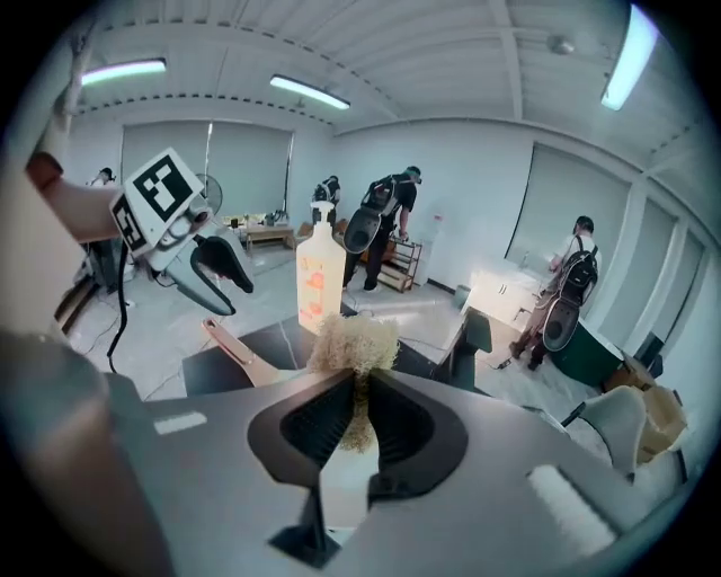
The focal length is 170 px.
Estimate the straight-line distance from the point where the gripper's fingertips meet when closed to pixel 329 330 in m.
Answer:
0.03

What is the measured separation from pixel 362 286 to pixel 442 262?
55.06 inches

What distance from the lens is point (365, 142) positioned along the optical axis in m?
2.92

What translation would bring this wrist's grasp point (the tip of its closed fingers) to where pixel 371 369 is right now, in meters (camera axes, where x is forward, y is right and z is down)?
(-0.001, 0.012, 0.003)

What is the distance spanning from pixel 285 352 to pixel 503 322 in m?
2.74

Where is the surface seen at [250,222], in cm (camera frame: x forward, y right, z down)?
(321.9, -250.3, -137.9)

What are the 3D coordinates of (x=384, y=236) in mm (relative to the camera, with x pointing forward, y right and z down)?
(1947, 246, -577)

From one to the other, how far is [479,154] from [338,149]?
10.288ft

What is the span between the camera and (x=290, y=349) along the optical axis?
1.158ft

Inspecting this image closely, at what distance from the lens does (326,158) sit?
139.67 inches

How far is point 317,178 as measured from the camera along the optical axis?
144.74 inches

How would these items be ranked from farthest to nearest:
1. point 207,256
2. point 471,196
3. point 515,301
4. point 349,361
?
point 471,196
point 515,301
point 207,256
point 349,361

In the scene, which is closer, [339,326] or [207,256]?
[339,326]

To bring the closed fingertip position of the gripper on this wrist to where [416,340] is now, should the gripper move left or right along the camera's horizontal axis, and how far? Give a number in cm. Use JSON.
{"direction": "right", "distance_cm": 53.2}

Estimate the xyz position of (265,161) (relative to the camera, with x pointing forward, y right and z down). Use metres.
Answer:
(2.858, -2.113, -2.644)

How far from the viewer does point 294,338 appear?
385mm

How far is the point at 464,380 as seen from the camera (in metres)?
0.21

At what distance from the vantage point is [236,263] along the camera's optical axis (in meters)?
0.20

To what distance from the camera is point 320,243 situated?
0.33 m

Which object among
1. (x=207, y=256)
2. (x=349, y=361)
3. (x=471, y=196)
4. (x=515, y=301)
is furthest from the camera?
(x=471, y=196)

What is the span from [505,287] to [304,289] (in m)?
2.26

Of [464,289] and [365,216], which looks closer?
[365,216]

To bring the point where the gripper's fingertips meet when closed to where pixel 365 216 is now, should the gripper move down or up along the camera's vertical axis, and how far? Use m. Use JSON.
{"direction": "up", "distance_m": 0.803}

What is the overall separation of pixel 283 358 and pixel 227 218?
13.308 ft

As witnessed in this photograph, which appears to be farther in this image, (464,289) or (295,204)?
(295,204)

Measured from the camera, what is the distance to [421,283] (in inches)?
105.36

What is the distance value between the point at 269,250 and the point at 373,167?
106.15 inches
